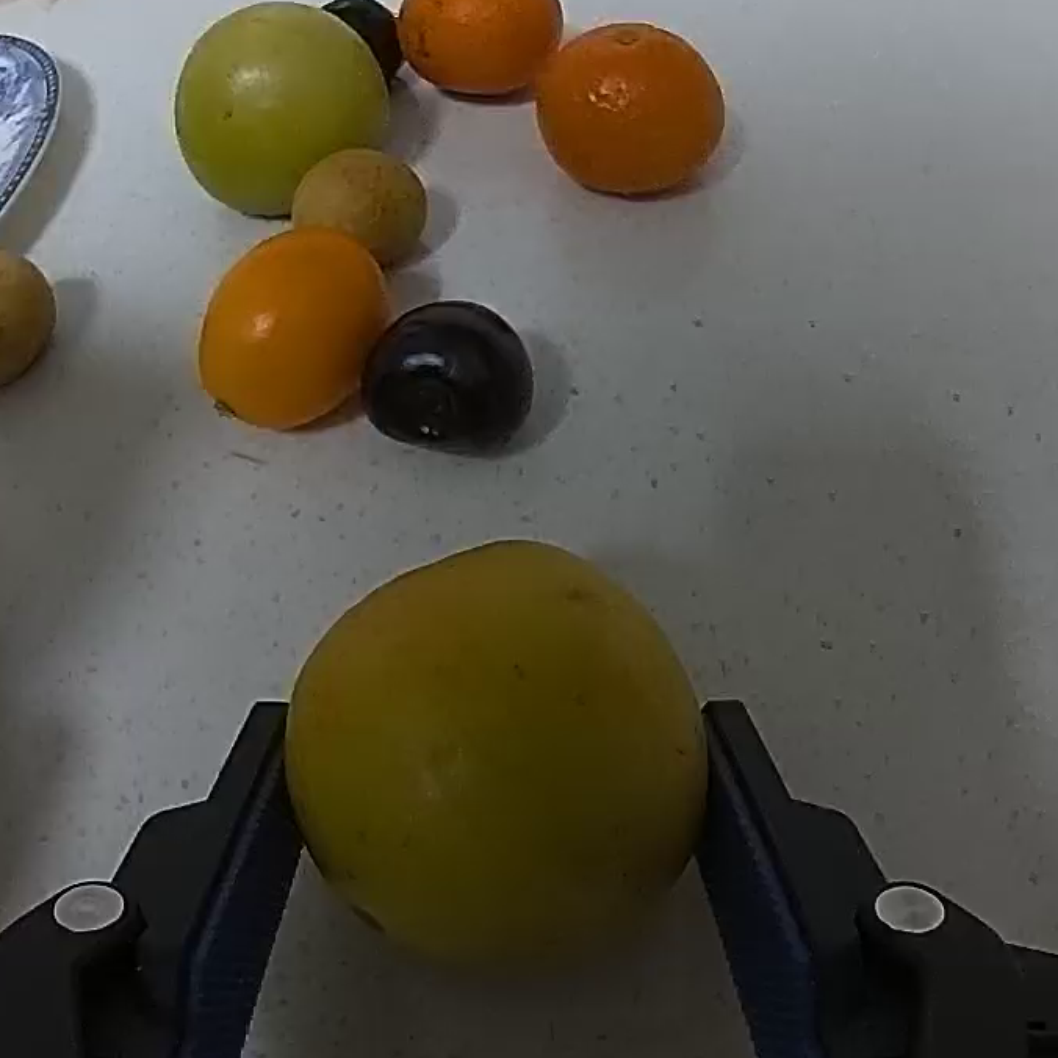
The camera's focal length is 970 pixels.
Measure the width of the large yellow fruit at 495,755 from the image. 4 centimeters
